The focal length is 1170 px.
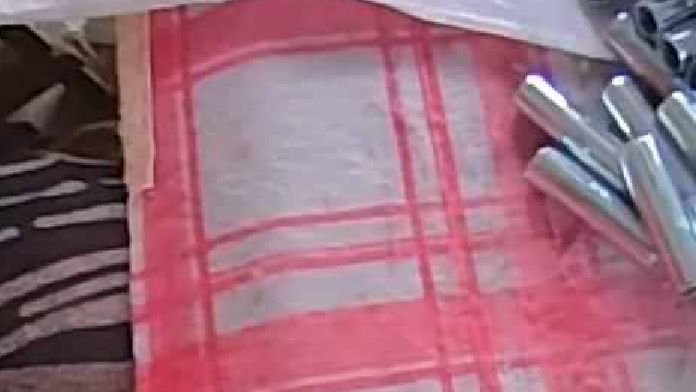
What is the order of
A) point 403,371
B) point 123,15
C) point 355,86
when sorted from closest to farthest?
point 403,371 → point 355,86 → point 123,15

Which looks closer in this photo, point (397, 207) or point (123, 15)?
point (397, 207)

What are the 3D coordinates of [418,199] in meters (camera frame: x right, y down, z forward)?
(0.019, 0.001, 0.316)

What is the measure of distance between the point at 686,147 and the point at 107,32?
1.977ft

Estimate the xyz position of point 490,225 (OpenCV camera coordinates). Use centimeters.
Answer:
(3.9, 0.8, 31.3)

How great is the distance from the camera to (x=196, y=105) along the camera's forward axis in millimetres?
336

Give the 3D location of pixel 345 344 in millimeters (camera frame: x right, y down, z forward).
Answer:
(0, 38, 299)

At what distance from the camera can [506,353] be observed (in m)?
0.299

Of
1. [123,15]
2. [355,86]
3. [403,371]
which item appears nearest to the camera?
[403,371]

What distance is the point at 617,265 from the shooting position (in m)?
0.308

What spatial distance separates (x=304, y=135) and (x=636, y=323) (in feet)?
0.340

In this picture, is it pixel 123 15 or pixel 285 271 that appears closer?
pixel 285 271

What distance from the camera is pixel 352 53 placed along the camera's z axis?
33.4 cm

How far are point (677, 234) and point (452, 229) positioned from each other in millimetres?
60

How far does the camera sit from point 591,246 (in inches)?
12.18

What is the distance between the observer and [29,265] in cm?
33.5

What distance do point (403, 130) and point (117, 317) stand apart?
9.4 cm

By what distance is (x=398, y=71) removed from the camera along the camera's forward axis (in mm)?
331

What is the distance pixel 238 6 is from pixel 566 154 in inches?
4.07

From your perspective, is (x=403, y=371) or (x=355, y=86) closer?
(x=403, y=371)

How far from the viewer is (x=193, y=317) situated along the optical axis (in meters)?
0.315

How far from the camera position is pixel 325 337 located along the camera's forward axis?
30.0 centimetres

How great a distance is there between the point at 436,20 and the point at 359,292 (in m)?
0.084
